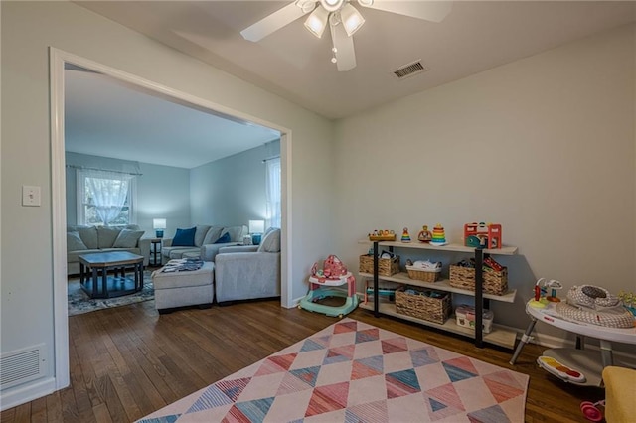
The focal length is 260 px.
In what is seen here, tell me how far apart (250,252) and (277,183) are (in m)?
1.76

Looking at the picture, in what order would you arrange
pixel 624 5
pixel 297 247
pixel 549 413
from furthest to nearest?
pixel 297 247 → pixel 624 5 → pixel 549 413

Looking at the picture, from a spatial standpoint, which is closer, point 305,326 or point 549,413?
point 549,413

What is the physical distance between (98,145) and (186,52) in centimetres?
444

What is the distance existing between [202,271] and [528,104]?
3674mm

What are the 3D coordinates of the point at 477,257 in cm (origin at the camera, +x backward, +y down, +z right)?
(-212, 38, 130)

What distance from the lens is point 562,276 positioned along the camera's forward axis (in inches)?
82.3

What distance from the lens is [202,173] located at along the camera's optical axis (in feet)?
22.9

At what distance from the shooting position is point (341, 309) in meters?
2.84

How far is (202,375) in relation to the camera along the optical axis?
69.2 inches

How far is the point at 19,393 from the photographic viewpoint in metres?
1.47

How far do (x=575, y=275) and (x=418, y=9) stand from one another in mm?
2275

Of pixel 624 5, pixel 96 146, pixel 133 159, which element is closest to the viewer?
pixel 624 5

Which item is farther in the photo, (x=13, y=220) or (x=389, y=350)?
(x=389, y=350)

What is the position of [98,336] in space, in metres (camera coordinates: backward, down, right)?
(-2.34, 1.12, -1.98)

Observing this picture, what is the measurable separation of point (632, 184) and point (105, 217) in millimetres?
8362

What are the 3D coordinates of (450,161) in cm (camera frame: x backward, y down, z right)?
(-266, -52, 136)

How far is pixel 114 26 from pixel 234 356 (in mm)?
2555

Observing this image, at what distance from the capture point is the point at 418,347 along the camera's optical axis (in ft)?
7.02

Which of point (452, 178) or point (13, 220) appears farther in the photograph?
point (452, 178)

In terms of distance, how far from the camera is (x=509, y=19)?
1793mm

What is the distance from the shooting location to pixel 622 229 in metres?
1.87

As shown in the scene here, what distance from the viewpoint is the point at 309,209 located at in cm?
333
